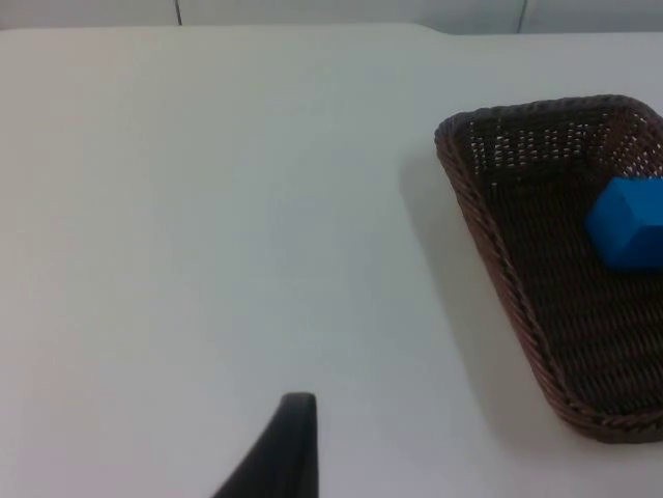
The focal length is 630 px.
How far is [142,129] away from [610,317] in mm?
442

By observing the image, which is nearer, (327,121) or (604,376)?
(604,376)

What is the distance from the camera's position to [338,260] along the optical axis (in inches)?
20.10

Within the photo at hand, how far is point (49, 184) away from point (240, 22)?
30.6 cm

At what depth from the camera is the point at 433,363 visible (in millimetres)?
452

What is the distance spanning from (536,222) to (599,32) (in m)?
0.390

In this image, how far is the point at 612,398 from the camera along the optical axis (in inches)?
16.96

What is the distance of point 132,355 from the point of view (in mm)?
448

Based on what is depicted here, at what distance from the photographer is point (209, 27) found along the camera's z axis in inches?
28.74

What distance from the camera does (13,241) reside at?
51.2cm

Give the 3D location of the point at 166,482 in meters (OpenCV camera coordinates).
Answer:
(-0.103, 0.136, 0.391)

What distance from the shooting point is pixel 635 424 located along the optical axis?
13.94 inches

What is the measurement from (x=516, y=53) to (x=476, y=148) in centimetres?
23.8

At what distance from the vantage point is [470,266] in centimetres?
51.2

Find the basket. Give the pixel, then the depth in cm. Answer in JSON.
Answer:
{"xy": [497, 259], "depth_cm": 43.3}

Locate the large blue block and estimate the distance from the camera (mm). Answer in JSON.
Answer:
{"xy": [628, 223], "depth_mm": 469}

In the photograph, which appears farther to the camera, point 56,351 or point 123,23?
point 123,23

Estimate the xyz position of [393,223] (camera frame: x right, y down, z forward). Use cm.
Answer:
(4.9, -3.1, 54.0)
